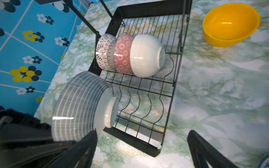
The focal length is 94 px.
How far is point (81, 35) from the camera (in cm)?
52.2
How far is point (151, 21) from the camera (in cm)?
38.5
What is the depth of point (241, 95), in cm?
22.9
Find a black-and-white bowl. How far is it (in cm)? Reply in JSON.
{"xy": [105, 52], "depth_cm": 27.6}
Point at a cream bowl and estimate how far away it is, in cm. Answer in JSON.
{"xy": [145, 55], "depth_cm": 22.3}
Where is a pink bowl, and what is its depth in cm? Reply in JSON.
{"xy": [123, 53], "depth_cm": 24.5}
